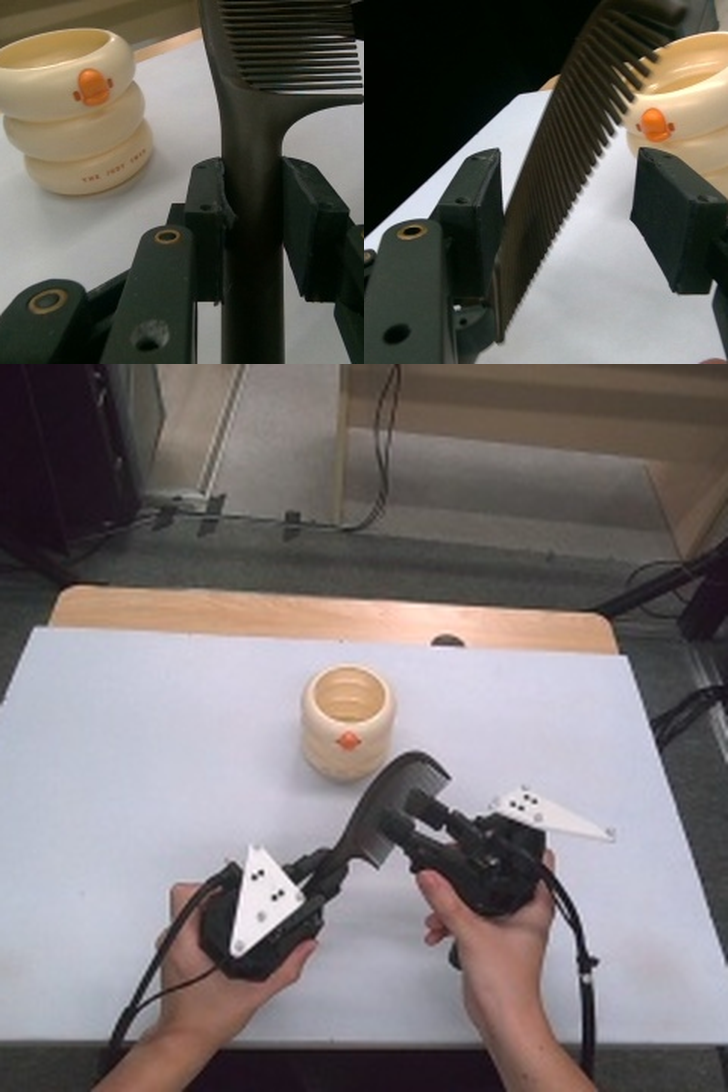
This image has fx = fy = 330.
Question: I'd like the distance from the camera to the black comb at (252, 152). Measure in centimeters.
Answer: 8.9 cm

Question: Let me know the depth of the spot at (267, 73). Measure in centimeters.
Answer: 9.3 cm

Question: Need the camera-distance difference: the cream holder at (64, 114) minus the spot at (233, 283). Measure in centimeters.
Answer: 12.7 cm

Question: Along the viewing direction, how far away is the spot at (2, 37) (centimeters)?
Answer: 136.2 cm

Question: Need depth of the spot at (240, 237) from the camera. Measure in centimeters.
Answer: 9.0 cm

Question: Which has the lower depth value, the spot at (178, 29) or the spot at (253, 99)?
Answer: the spot at (253, 99)

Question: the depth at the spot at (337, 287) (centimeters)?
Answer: 7.7 cm

